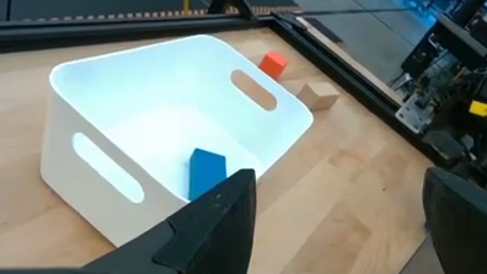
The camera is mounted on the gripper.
* **hand lateral shift for the blue block near (x=205, y=170) (mm):** left by 91
* **gripper advance to level with the blue block near (x=205, y=170) (mm):** 211
